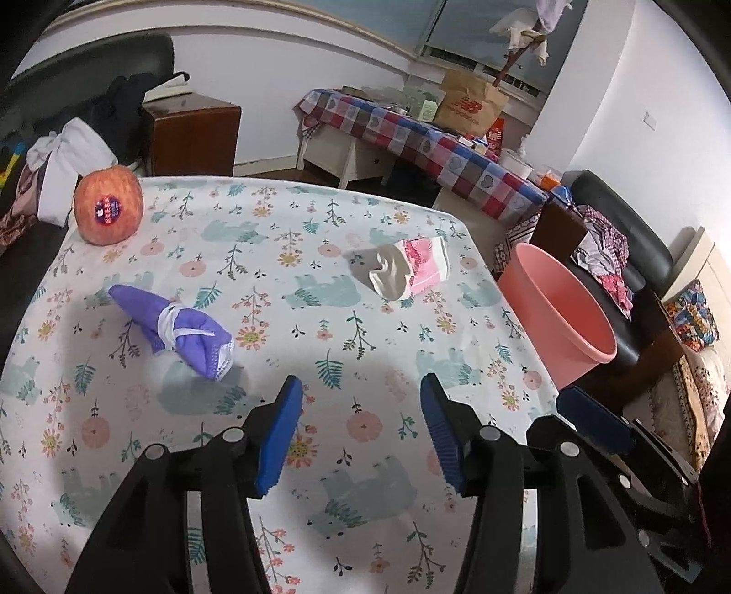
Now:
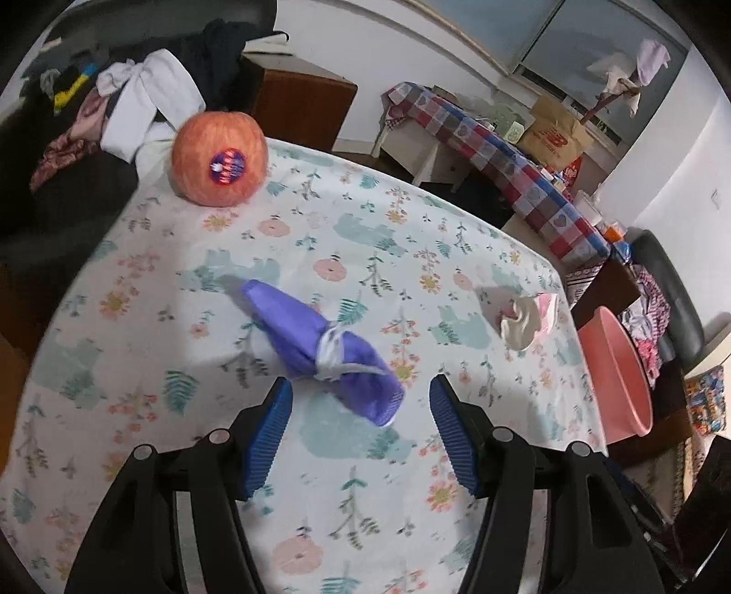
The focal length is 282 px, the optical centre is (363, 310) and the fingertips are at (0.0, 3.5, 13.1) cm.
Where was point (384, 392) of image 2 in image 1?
[208, 348]
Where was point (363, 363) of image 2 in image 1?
[191, 328]
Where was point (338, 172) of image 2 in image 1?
[209, 188]
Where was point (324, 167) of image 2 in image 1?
[196, 188]
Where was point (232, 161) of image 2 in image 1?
[109, 205]
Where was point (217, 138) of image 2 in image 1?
[96, 190]
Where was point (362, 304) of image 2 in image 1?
[216, 289]
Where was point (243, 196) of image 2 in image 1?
[127, 230]
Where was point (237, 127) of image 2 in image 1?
[109, 178]
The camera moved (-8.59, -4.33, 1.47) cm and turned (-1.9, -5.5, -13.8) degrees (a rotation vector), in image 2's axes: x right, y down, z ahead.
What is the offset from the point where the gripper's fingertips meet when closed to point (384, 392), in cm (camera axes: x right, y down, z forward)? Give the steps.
Match in image 1: (208, 348)
Lens distortion: too large to triangulate
Depth by eye ≈ 13.3 cm
Right of the camera = (x − centre x) × depth / focal length = (384 − 363) × 13.3 / 282 = 1.0 cm
Down from the camera = (y − centre y) × depth / focal length = (392 − 310) × 13.3 / 282 = 3.9 cm
Offset = (right, down, depth) − fingertips = (1.0, 3.9, 13.3) − (0.0, 3.5, 13.1) = (1.0, 0.4, 0.2) cm
Between the fingers? yes
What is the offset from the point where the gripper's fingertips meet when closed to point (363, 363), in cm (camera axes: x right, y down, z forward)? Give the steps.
Match in image 1: (191, 328)
Lens distortion: too large to triangulate
Depth by eye ≈ 13.8 cm
Right of the camera = (x − centre x) × depth / focal length = (363 − 363) × 13.8 / 282 = 0.0 cm
Down from the camera = (y − centre y) × depth / focal length = (363 − 310) × 13.8 / 282 = 2.6 cm
Offset = (right, down, depth) − fingertips = (0.0, 2.6, 13.8) − (0.0, 3.5, 13.1) = (0.0, -0.9, 0.7) cm
Between the fingers? maybe
